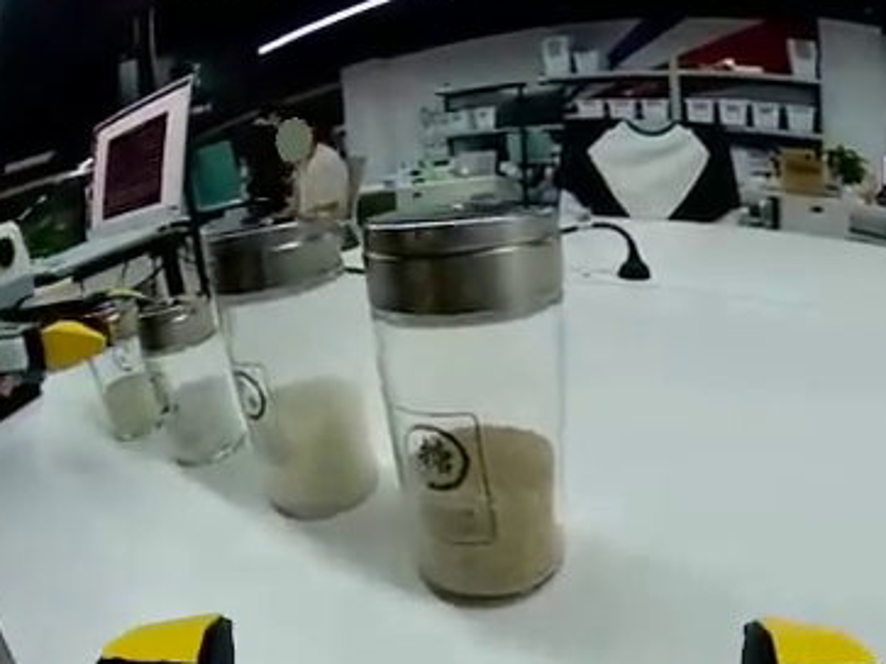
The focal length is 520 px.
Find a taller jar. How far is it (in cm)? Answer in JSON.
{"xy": [462, 284], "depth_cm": 11.7}
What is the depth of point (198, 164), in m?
1.528
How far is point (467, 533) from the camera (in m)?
0.149
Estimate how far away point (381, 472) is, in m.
0.238
